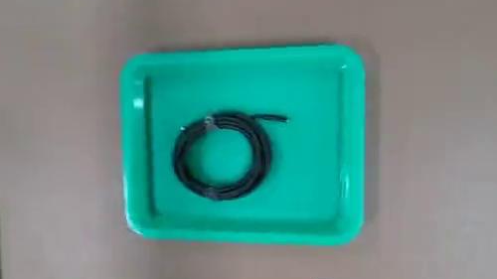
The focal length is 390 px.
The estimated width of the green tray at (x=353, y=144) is 34.0 centimeters.
